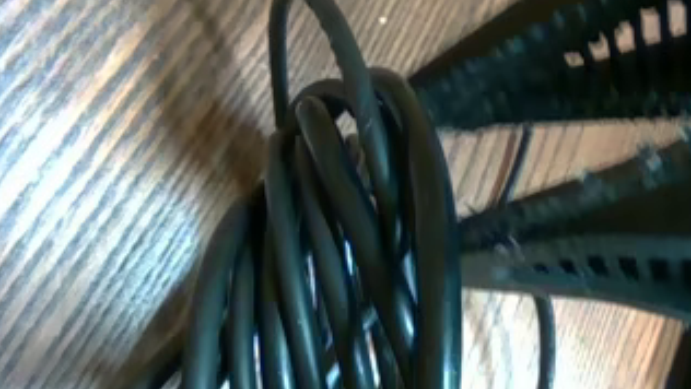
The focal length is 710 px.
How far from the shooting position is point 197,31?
0.527 feet

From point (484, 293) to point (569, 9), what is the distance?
0.131 m

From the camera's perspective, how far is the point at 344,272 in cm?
9.8

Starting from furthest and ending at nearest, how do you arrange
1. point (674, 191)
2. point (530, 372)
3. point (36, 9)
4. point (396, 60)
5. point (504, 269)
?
point (530, 372), point (396, 60), point (36, 9), point (504, 269), point (674, 191)

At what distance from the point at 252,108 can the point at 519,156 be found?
9.8 cm

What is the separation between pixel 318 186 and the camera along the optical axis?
102mm

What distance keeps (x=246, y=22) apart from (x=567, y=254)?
96mm

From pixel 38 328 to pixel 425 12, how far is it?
0.125 m

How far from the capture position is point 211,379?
9.5cm

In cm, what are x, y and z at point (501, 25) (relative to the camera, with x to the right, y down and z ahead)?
(2.6, -2.8, 11.7)

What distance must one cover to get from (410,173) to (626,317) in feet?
0.736

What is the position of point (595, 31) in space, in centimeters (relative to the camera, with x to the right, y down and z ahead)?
(4.2, -2.7, 11.4)

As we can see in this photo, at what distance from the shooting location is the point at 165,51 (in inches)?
6.16

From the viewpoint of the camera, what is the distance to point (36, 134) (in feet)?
0.470

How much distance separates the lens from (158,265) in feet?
0.524

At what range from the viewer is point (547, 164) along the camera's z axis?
0.240 m

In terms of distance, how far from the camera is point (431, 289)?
8.2 centimetres

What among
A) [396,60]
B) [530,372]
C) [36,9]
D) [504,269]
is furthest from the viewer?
[530,372]

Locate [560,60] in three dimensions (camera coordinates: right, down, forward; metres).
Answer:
(0.039, -0.024, 0.124)

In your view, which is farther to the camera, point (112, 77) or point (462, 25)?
point (462, 25)

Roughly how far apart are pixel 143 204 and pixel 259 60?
0.042m

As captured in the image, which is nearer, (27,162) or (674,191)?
(674,191)

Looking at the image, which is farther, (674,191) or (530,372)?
(530,372)
